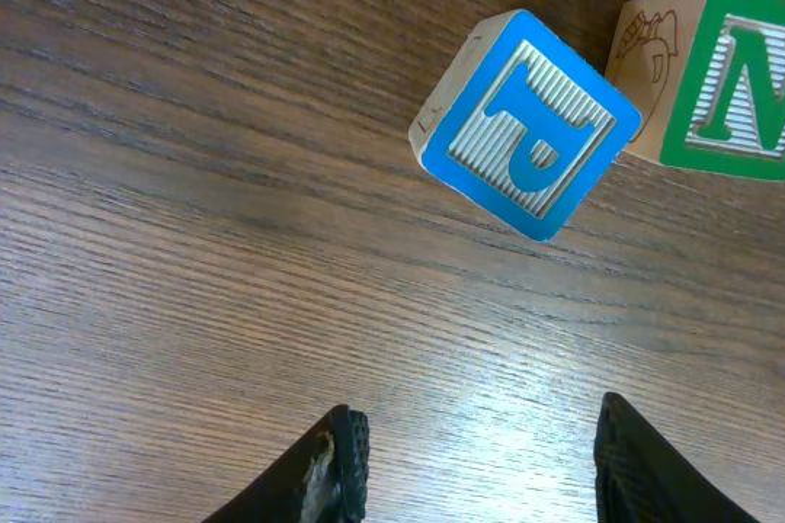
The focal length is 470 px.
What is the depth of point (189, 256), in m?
0.110
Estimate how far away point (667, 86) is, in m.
0.085
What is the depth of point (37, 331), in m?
0.111
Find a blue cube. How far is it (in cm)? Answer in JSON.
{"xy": [524, 128], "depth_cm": 8.1}
